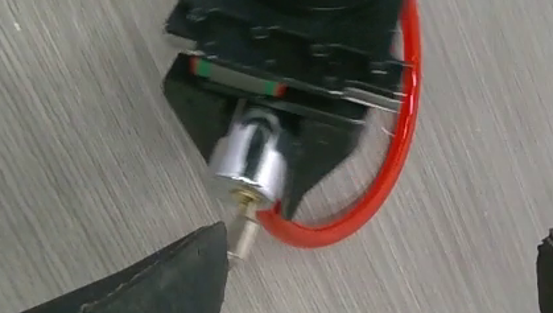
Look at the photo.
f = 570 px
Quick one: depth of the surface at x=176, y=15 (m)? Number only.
0.199
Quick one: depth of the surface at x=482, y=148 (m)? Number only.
0.455
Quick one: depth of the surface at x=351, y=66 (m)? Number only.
0.191
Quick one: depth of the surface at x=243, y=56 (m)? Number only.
0.192
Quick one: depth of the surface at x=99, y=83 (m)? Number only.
0.310
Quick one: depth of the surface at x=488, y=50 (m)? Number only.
0.477
